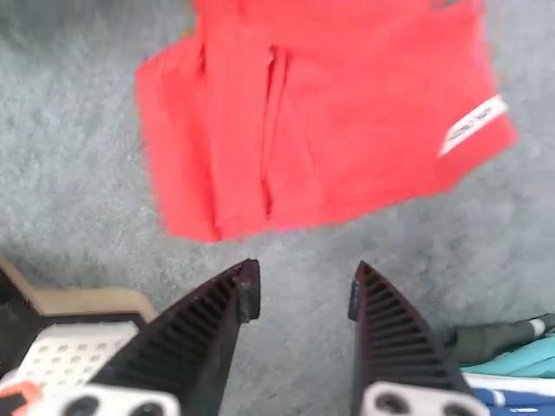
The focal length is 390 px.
Checking the spot at (204, 273) against the long white tag at pixel (473, 126), the one with less depth is the long white tag at pixel (473, 126).
From the lens, the spot at (274, 291) is about 26.4 centimetres away.
Straight-line distance, the long white tag at pixel (473, 126) to the spot at (160, 402): 21.2 centimetres.
Measured from the camera, the spot at (169, 107) is 22.5 centimetres away.
